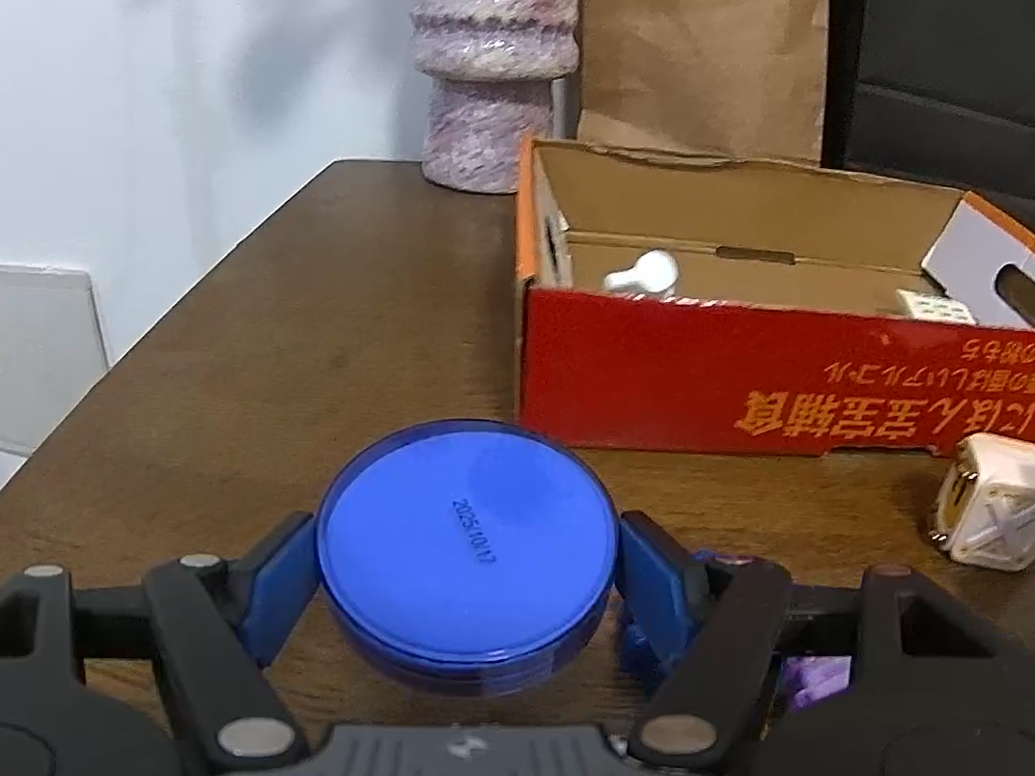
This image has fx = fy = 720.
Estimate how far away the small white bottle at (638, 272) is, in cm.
24.8
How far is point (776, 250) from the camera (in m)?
0.46
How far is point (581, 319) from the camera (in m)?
0.25
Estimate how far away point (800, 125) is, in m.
0.52
